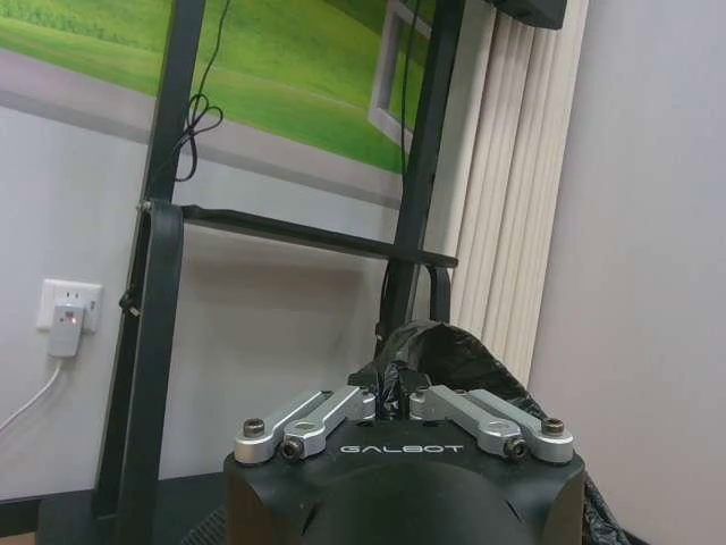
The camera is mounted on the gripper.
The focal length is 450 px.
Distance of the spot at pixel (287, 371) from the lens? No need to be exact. About 100 cm.
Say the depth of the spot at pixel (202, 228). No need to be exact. About 86 cm.
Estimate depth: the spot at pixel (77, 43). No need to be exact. About 72 cm.
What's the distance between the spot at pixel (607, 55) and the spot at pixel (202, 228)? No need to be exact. About 112 cm.
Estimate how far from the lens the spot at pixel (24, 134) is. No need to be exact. About 70 cm.
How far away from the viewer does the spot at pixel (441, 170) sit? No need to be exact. About 108 cm.
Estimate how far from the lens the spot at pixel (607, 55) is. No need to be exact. About 117 cm.
